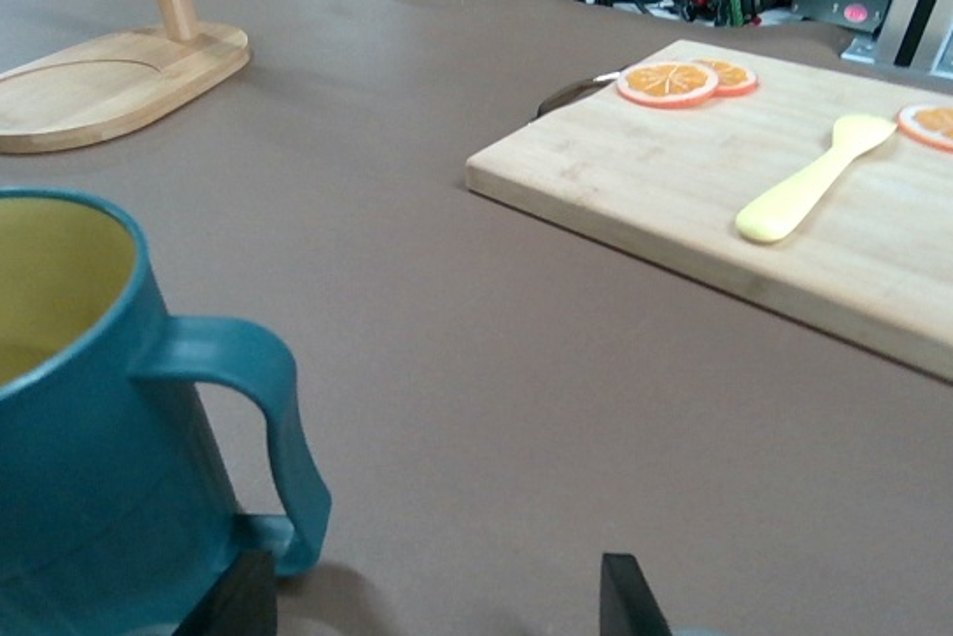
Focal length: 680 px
Splitting the image with a vertical line between the cup at (37, 426) and the handle at (272, 426), is the handle at (272, 426) in the left or right part? -> Right.
To make the cup at (37, 426) bump the handle at (272, 426) by a sideways shove, should the shove go leftward or rightward, as the camera sees it? -> Rightward.
